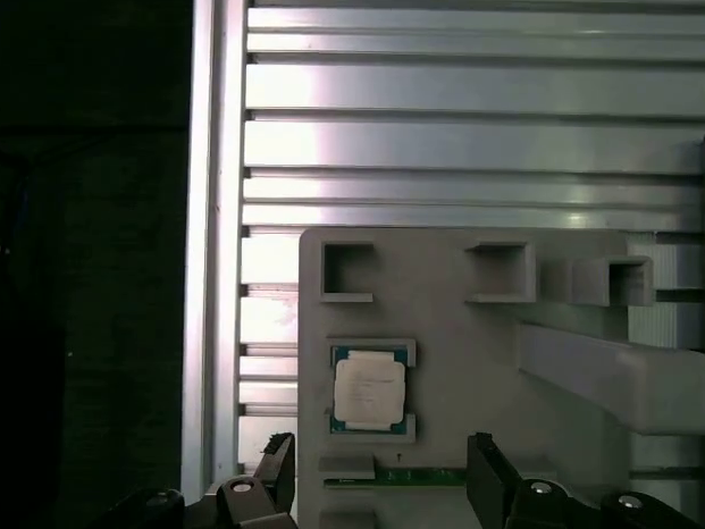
(1) Need depth of the small silver-topped square cpu at <371, 391> from the camera.
Solution: Around 27.6 cm.
(2) What is the direct line distance between the small silver-topped square cpu at <371, 391> and the green memory stick at <389, 477>?
Solution: Looks like 5.6 cm.
(3) What's the depth to the point at <78, 442>?
Solution: Its depth is about 112.0 cm.
(4) Could you work out the distance between the point at <386, 41> and the grey plastic holder at <469, 368>?
Solution: Around 22.8 cm.
(5) What depth does the camera see the point at <386, 41> at?
Solution: The depth is 30.9 cm.
